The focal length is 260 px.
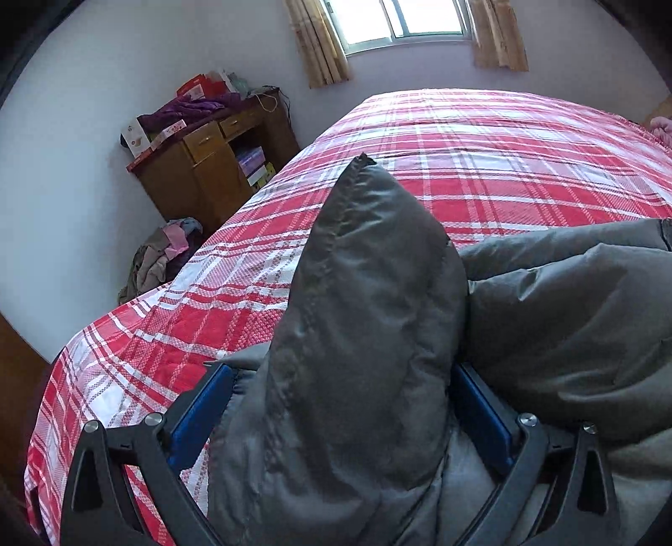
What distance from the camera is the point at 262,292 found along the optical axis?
0.190 m

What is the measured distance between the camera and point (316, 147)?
45.4cm

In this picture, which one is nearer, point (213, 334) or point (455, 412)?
point (455, 412)

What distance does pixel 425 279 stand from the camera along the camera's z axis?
0.276ft

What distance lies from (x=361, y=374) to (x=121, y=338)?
0.310m

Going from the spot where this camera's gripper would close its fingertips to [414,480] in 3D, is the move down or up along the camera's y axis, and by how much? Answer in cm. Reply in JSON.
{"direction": "down", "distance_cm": 2.3}

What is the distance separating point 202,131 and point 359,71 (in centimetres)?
120.5

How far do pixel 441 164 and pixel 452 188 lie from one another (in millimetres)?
63

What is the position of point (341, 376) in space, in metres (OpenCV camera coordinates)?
(0.001, 0.026, 0.072)

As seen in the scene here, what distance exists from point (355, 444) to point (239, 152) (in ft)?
6.245

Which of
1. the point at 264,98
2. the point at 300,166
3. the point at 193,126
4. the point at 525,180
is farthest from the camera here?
the point at 264,98

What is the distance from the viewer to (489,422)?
0.064 m

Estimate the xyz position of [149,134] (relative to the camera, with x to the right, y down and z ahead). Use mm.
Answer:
(-1139, -929, 1025)

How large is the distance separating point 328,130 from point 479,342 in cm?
62.8

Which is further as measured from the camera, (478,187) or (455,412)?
(478,187)

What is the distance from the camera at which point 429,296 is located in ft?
0.275

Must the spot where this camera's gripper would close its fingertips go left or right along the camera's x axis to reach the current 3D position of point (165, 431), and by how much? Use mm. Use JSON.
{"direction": "left", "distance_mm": 53}

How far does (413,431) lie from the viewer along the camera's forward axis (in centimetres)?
6.7

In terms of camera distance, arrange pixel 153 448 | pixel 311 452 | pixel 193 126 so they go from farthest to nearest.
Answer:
pixel 193 126 > pixel 311 452 > pixel 153 448

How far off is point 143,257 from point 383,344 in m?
1.588

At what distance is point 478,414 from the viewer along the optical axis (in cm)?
7.2

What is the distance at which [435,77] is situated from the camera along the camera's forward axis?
4.191ft

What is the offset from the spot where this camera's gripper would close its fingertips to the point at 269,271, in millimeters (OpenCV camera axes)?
(-56, -49, 75)

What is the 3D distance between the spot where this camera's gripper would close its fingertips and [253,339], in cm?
6.3

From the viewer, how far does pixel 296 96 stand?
1.656 m

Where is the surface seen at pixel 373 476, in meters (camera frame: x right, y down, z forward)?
(0.010, 0.056, 0.062)

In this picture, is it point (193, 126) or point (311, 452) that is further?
point (193, 126)
